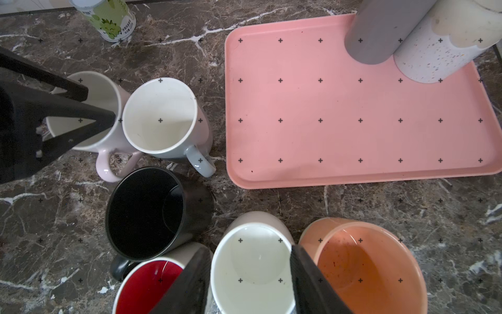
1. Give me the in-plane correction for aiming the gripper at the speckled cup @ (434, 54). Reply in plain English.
Needs 9.8 in right and 3.7 in up to point at the speckled cup @ (434, 54).
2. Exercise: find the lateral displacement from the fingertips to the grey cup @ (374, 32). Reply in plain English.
7.0 in right or so.
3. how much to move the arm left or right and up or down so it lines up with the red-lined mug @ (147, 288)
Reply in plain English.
Translate 4.5 in left and 4.9 in down.
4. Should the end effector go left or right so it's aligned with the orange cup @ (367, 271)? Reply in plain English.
Confirmed: right.
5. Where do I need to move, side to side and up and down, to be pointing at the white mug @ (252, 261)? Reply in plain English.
Slide 0.2 in right and 5.4 in down.
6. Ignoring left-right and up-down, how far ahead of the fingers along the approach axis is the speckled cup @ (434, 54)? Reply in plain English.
8.0 in in the pointing direction.
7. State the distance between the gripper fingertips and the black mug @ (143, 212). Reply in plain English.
7.0 in, roughly.
